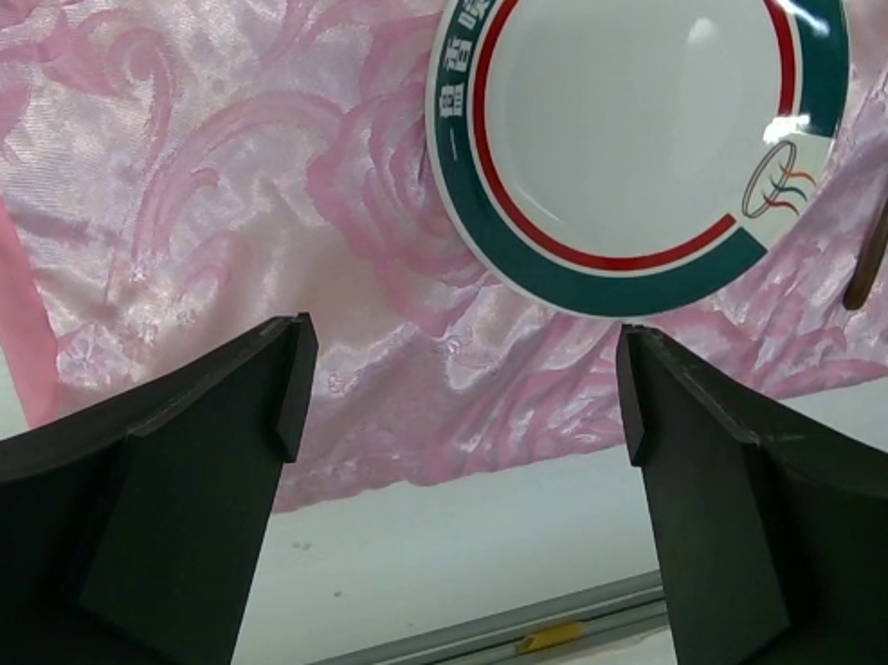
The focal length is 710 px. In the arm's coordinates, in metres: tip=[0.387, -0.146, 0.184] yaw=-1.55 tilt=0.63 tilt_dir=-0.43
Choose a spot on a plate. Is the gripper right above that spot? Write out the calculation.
Plate: pixel (640, 63)
Spot straight below the gripper: (358, 180)
Error right in the image ≈ 0.125 m
Error up in the image ≈ 0.046 m
Image right, in the arm's axes = (cos(yaw), sin(yaw)) = (cos(-1.55), sin(-1.55)) = (0.021, -1.000)
Image up, in the arm's axes = (-sin(yaw), cos(yaw)) = (1.000, 0.021)
Move = error right × image right + error up × image up = 0.125 × (0.021, -1.000) + 0.046 × (1.000, 0.021) = (0.049, -0.124) m
Target = tip + move = (0.387, -0.146) + (0.049, -0.124) = (0.436, -0.270) m
Length of the move = √(0.049² + (-0.124)²) = 0.133 m
Lined up (within 0.02 m)? 0.133 ≥ 0.02, so no
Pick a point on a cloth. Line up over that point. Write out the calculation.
Cloth: pixel (175, 18)
Spot straight below the gripper: (358, 180)
Error right in the image ≈ -0.064 m
Error up in the image ≈ 0.064 m
Image right, in the arm's axes = (cos(yaw), sin(yaw)) = (cos(-1.55), sin(-1.55)) = (0.021, -1.000)
Image up, in the arm's axes = (-sin(yaw), cos(yaw)) = (1.000, 0.021)
Move = error right × image right + error up × image up = -0.064 × (0.021, -1.000) + 0.064 × (1.000, 0.021) = (0.063, 0.065) m
Target = tip + move = (0.387, -0.146) + (0.063, 0.065) = (0.450, -0.081) m
Length of the move = √(0.063² + 0.065²) = 0.091 m
Already lined up (within 0.02 m)? 0.091 ≥ 0.02, so no
